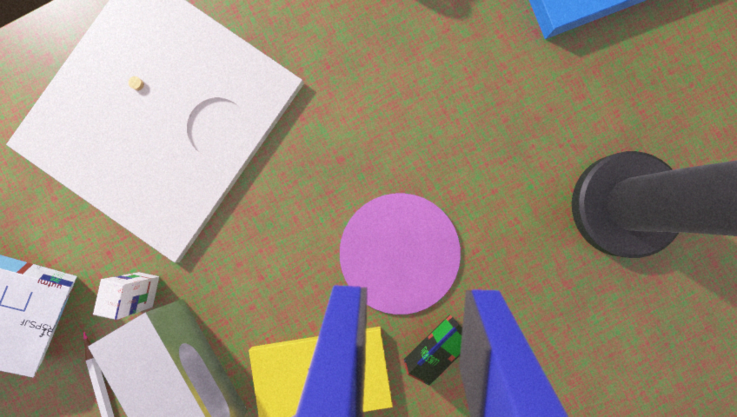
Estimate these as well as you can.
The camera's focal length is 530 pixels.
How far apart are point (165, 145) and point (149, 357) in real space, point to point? ~18 cm
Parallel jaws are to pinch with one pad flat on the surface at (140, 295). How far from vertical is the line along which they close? ~90°
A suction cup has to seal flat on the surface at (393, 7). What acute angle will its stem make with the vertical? ~0°
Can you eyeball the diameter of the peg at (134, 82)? ~1 cm
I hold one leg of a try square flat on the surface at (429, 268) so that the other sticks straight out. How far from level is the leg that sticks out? ~90°
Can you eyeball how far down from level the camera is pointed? ~88°
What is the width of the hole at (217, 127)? ~5 cm
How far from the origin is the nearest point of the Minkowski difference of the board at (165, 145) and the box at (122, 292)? ~2 cm
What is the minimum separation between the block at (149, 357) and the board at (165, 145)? ~3 cm
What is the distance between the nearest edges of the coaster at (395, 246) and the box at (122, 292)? ~16 cm
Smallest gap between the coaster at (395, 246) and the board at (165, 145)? ~10 cm
